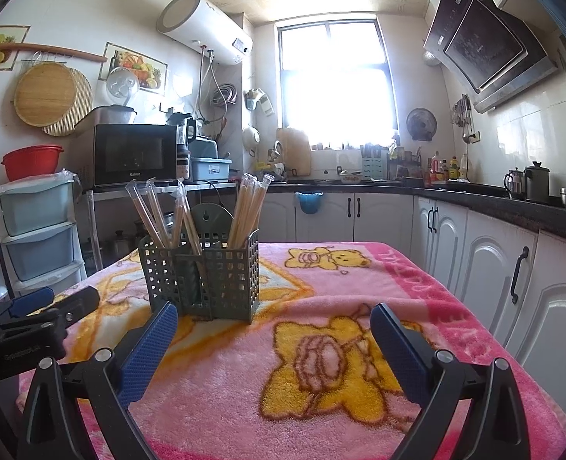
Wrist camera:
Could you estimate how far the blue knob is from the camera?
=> I don't see the blue knob anywhere in the frame.
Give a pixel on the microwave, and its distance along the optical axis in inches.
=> <134, 155>, 32.5 inches
